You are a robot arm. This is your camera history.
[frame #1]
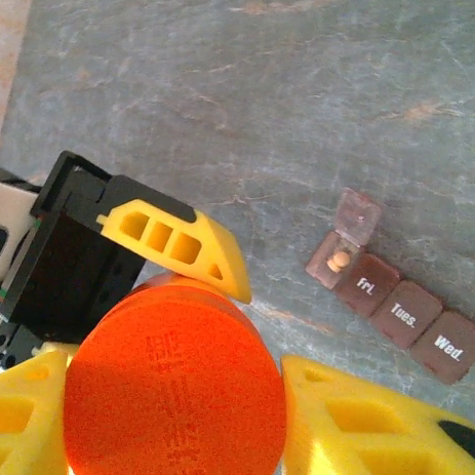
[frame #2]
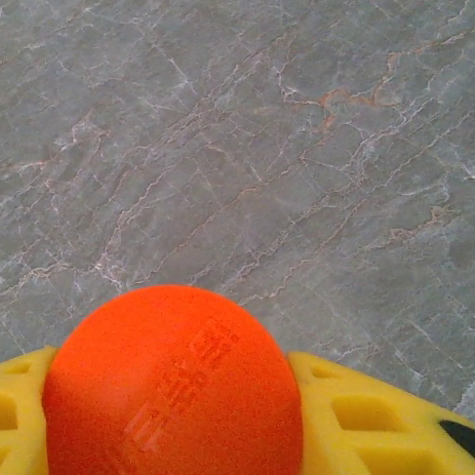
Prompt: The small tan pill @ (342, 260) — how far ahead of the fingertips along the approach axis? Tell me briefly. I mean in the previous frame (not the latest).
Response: Approx. 178 millimetres.

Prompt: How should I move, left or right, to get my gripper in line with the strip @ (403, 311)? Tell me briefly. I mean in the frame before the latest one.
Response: Right.

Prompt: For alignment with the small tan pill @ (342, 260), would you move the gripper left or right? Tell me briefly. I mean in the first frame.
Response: My answer: right.

